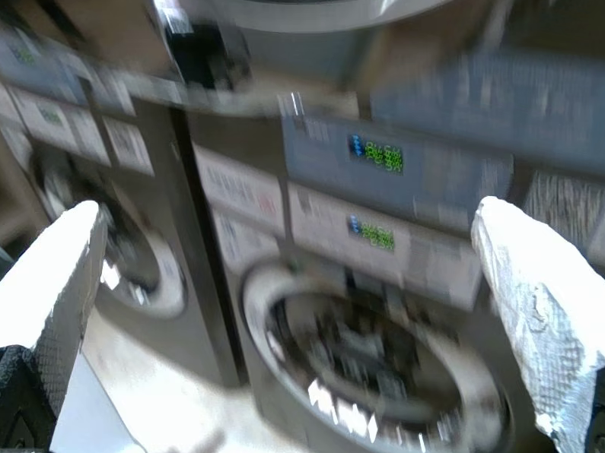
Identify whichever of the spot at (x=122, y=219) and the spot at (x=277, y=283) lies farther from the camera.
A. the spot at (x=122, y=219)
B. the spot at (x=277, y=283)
A

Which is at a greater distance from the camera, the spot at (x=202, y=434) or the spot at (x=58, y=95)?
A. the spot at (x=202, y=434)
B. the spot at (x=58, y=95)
A

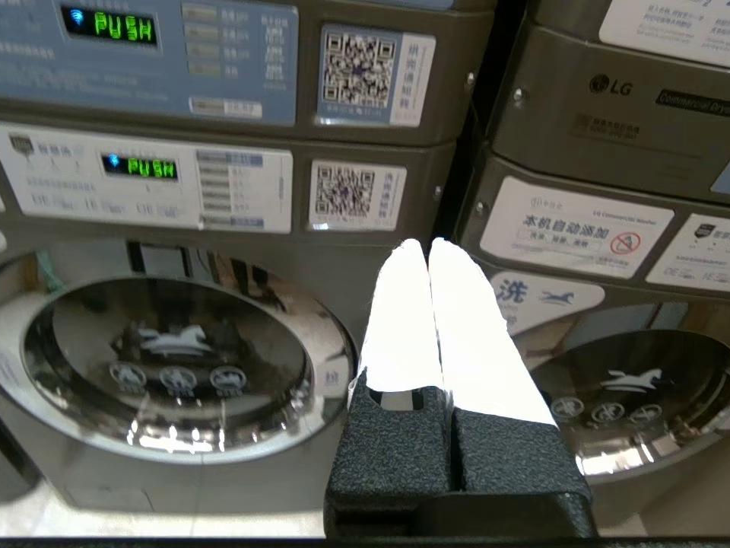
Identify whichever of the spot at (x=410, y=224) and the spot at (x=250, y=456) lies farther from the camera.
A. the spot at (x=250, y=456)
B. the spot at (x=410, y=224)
A

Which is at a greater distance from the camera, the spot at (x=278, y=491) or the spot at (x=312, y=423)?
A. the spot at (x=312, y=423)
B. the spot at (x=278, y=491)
B

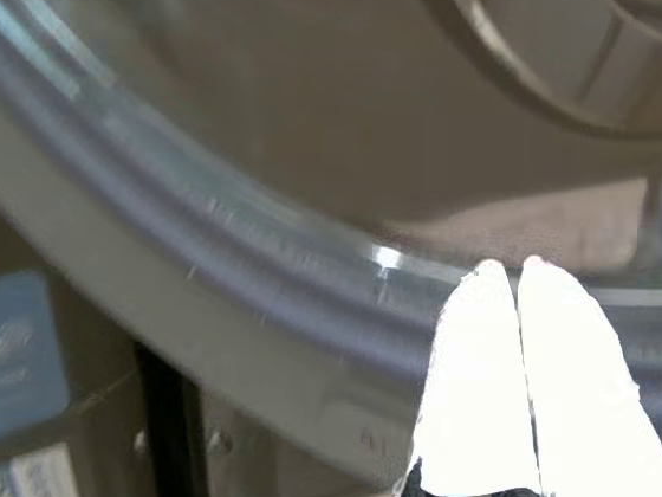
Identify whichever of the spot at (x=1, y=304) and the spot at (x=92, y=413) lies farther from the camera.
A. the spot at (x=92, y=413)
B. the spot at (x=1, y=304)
A

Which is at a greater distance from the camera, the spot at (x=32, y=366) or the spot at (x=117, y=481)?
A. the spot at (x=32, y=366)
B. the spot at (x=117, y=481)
B

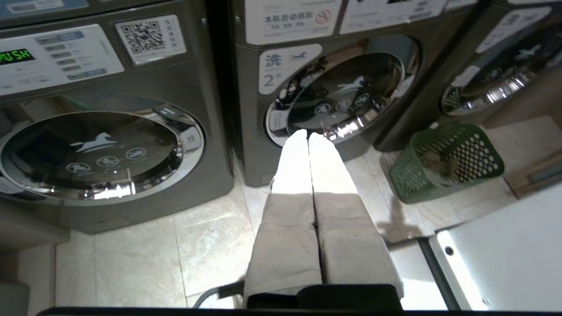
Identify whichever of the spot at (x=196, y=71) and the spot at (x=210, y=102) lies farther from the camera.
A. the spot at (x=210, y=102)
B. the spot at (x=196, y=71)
A

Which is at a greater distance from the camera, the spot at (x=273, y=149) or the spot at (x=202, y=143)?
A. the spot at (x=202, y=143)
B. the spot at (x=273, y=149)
B

